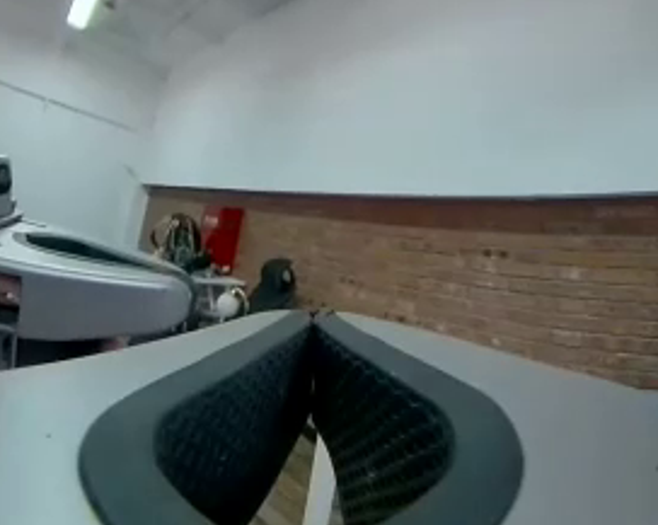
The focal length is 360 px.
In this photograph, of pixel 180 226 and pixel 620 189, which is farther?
pixel 180 226

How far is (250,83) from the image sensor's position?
2.502m

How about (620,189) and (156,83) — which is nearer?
(620,189)

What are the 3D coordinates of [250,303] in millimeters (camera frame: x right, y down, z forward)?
(-441, 242, 2143)

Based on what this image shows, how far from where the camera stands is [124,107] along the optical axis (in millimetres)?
3539

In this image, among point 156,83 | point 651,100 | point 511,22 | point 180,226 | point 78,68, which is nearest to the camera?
point 651,100

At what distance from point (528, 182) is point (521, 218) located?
0.191 metres

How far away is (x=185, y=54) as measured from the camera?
10.747ft

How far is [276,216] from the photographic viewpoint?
2443 mm

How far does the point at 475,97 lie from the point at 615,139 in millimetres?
559

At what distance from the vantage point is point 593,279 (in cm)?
117.9

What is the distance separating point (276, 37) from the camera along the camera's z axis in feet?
7.505

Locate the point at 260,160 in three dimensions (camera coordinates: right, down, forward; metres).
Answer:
(-0.463, -0.657, 2.356)

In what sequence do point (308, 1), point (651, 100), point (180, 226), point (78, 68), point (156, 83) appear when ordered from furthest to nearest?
point (156, 83) → point (78, 68) → point (180, 226) → point (308, 1) → point (651, 100)

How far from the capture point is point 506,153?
125.1cm

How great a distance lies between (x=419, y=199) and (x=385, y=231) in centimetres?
25.0

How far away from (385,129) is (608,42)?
3.304 ft

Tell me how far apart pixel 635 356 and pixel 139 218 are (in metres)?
4.426

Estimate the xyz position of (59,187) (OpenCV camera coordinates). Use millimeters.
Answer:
(-2834, -603, 3317)

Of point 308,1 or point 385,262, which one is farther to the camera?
point 308,1

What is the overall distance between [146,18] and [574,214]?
357.5 centimetres

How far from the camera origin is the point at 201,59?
319.5 cm

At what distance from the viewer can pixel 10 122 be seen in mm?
2783
